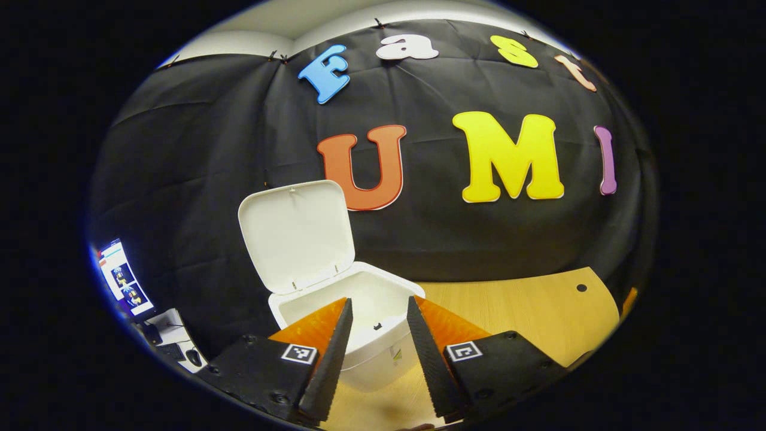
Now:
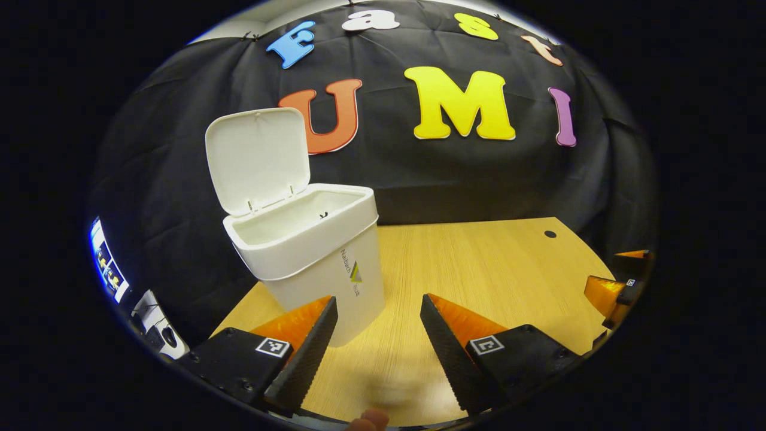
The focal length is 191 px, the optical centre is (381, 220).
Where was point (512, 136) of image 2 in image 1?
[561, 194]
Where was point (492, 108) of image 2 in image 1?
[543, 162]
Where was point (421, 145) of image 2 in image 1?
[469, 209]
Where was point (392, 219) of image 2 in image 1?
[432, 277]
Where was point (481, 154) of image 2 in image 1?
[529, 216]
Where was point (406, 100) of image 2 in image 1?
[453, 152]
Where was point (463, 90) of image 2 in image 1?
[514, 141]
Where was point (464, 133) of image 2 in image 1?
[514, 194]
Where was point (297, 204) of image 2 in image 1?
[342, 283]
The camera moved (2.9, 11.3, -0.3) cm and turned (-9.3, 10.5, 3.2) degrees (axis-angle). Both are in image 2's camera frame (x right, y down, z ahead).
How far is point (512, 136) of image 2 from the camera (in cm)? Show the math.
In image 1: (561, 194)
Lens distortion: too large to triangulate
Estimated depth ≈ 44.4 cm
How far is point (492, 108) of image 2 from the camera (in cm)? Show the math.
In image 1: (543, 162)
Lens distortion: too large to triangulate
Estimated depth ≈ 42.1 cm
